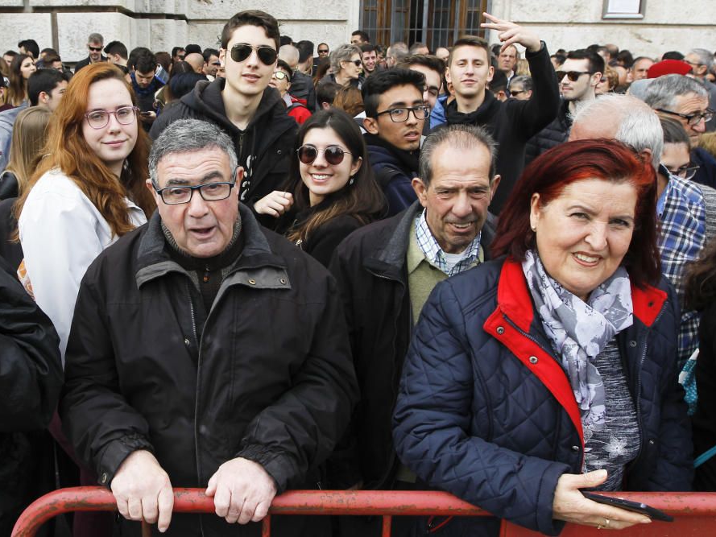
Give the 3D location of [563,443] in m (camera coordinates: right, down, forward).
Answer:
(0.55, 0.47, 1.77)

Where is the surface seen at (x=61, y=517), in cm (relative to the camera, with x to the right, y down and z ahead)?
(-130, 109, 295)

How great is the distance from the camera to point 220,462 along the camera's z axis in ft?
6.43

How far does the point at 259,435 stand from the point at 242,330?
30 cm

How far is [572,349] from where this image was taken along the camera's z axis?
1775mm

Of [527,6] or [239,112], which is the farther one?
[527,6]

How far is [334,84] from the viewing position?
668cm

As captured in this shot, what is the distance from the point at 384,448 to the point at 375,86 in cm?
193

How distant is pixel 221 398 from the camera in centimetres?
194

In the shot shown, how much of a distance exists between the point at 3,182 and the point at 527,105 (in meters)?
2.99

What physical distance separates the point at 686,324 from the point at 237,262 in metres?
1.64

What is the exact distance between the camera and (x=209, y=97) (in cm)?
368

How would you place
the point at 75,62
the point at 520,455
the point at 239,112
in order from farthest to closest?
the point at 75,62
the point at 239,112
the point at 520,455

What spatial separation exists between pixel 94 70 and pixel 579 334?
2115 millimetres

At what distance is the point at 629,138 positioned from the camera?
2638 millimetres

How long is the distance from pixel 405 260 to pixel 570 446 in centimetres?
90

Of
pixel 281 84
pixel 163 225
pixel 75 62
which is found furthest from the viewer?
pixel 75 62

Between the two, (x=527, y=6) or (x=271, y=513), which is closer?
(x=271, y=513)

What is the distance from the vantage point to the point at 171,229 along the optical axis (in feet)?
6.77

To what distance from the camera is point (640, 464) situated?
1.92 m

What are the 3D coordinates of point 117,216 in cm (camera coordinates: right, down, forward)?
(-91, -20, 254)

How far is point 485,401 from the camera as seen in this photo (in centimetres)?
179

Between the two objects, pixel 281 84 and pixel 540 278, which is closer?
pixel 540 278
